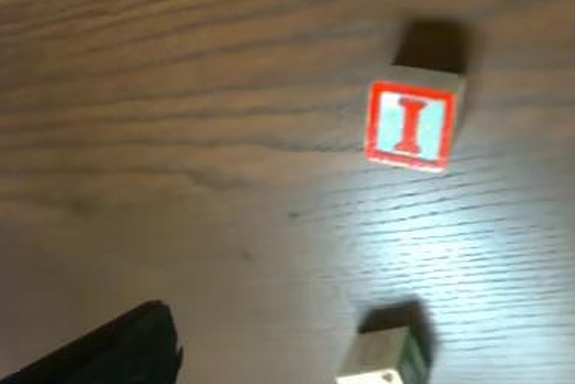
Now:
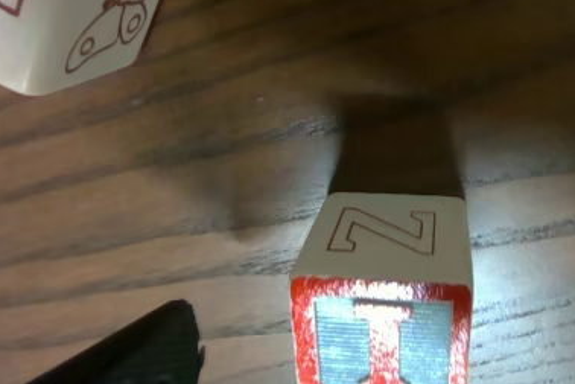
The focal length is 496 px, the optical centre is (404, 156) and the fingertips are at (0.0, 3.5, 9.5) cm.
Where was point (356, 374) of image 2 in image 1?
[395, 139]
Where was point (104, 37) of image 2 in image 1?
out of view
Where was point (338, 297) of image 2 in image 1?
[393, 95]
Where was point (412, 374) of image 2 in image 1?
[422, 140]
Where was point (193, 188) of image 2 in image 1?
[320, 56]
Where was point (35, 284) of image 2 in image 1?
[225, 105]
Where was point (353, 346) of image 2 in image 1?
[396, 124]
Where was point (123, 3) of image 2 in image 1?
out of view
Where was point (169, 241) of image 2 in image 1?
[302, 87]
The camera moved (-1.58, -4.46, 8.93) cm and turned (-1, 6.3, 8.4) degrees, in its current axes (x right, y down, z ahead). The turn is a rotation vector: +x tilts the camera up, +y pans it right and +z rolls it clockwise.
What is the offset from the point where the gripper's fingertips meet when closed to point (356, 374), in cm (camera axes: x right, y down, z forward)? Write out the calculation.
Match in image 1: (395, 139)
Lens distortion: small
Corrected for the turn = (395, 139) rotated by (1, -6.3, -8.4) degrees = (337, 136)
Disparity in y = 136 - 374 = -238 px
Pixels from centre = 136 - 156 = -20 px
Depth = (focal length * move down - pixels from centre * move ahead) / disparity = (496 * (-4.46) - (-20) * 8.93) / (-238) = (-2212.16 - (-178.6)) / (-238) = -2033.56 / (-238) = 8.5 cm
Right of the camera = (x - centre x) * depth / focal length = (356 - 404) * 8.5 / 496 = -0.8 cm
Down from the camera = (y - centre y) * depth / focal length = (374 - 156) * 8.5 / 496 = 3.7 cm
Offset = (right, down, depth) - fingertips = (-0.8, 3.7, 8.5) - (0.0, 3.5, 9.5) = (-0.8, 0.2, -1.0) cm
Is that point where the fingertips would close? yes
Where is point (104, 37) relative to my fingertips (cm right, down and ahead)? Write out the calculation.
Match in image 1: out of view, so can't triangulate
Depth: about 8.0 cm
Right of the camera = (x - centre x) * depth / focal length = (104 - 404) * 8.0 / 496 = -4.8 cm
Down from the camera = (y - centre y) * depth / focal length = (37 - 156) * 8.0 / 496 = -1.9 cm
Offset = (right, down, depth) - fingertips = (-4.8, -1.9, 8.0) - (0.0, 3.5, 9.5) = (-4.8, -5.4, -1.5) cm
Is that point where the fingertips would close? no
